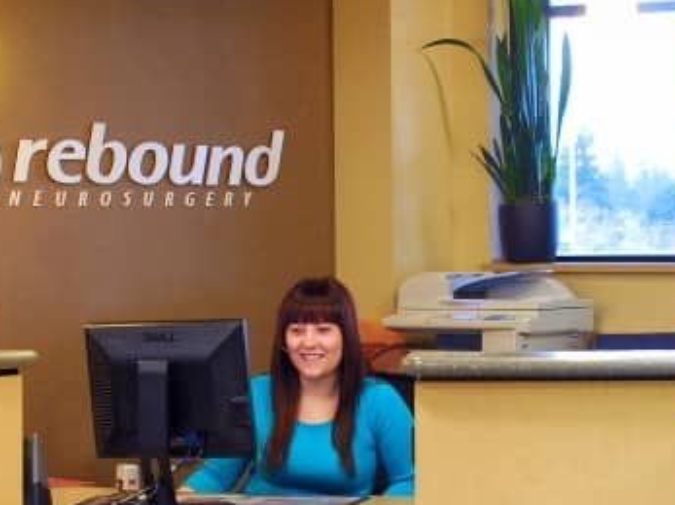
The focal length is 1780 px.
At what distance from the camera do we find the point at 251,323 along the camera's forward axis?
5882 mm

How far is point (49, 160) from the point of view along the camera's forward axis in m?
5.50

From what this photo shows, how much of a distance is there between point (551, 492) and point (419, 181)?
2.62 meters

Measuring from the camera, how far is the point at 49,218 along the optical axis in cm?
550

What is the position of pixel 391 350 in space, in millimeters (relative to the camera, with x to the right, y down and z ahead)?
(174, 315, 5724)

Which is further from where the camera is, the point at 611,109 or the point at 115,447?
the point at 611,109

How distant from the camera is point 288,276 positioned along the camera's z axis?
5978mm

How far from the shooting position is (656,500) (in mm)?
3583

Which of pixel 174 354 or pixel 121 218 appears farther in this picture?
pixel 121 218

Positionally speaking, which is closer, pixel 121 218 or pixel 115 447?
pixel 115 447

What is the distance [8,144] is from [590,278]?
2022 mm

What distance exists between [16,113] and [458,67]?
163 centimetres

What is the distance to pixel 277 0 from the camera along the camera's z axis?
19.6 ft

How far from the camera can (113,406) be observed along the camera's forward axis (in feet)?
13.3

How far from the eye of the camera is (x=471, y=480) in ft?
11.9

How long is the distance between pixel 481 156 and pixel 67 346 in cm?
161

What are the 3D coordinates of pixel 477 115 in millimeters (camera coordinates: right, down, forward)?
(487, -478, 6240)

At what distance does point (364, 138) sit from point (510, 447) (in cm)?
251

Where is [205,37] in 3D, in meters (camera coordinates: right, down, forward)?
(-0.43, -0.70, 5.83)

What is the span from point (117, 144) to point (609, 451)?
251 centimetres

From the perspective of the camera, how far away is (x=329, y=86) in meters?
6.04
